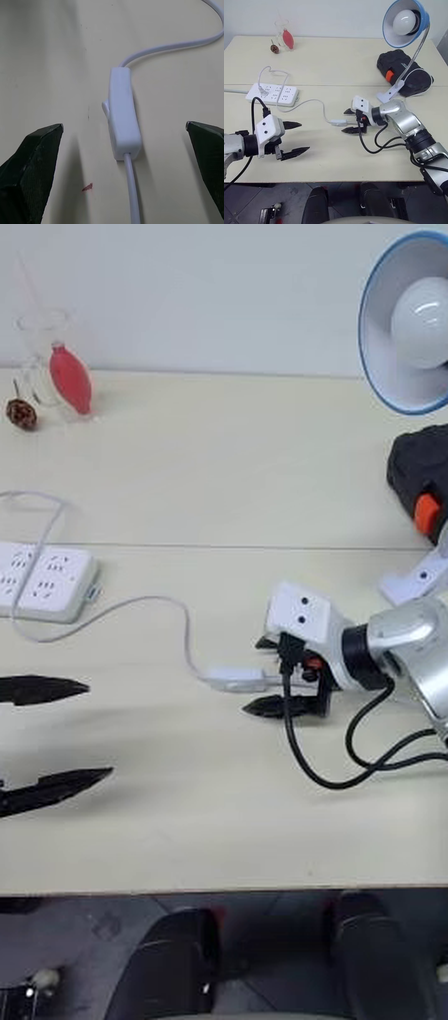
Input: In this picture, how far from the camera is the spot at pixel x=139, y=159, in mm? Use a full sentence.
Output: The spot at pixel x=139, y=159 sits 119 mm from the camera.
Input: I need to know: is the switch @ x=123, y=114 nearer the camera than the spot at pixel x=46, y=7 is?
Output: Yes
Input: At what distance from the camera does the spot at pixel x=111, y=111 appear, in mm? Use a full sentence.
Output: Relative to the camera, the spot at pixel x=111, y=111 sits at a depth of 109 mm.
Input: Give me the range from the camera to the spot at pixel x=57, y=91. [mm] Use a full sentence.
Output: In camera coordinates, the spot at pixel x=57, y=91 has a depth of 144 mm.
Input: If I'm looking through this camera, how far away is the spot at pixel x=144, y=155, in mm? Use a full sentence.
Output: From the viewpoint of this photo, the spot at pixel x=144, y=155 is 120 mm away.
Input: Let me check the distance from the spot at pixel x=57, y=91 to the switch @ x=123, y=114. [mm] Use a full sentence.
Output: The estimated distance from the switch @ x=123, y=114 to the spot at pixel x=57, y=91 is 65 mm.
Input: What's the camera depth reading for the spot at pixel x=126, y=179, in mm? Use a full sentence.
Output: The camera sees the spot at pixel x=126, y=179 at a depth of 112 mm.
